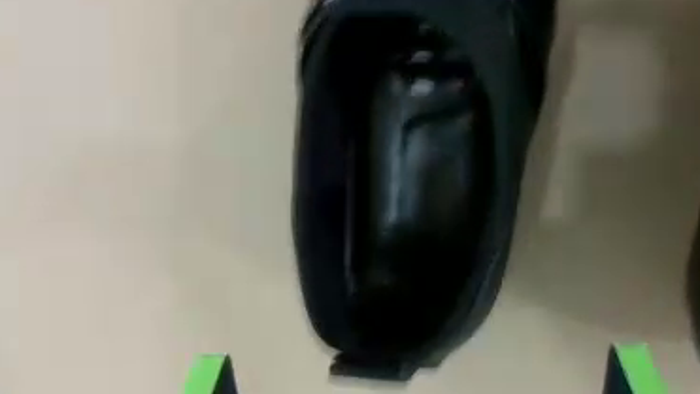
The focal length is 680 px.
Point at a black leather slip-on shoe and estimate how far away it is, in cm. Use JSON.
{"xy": [397, 100], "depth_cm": 24.0}
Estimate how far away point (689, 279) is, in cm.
25.9
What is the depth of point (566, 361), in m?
0.281
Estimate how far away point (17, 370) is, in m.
0.349
